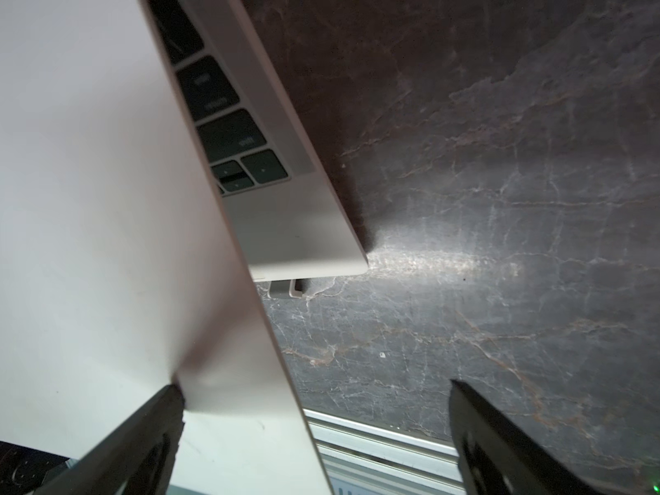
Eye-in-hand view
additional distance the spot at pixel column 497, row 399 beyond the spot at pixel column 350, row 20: 0.064 m
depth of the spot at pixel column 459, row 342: 0.213 m
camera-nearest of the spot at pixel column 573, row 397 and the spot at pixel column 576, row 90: the spot at pixel column 576, row 90
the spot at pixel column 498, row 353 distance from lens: 0.207 m
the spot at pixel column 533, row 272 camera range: 0.181 m
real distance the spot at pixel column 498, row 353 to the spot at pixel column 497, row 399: 0.041 m
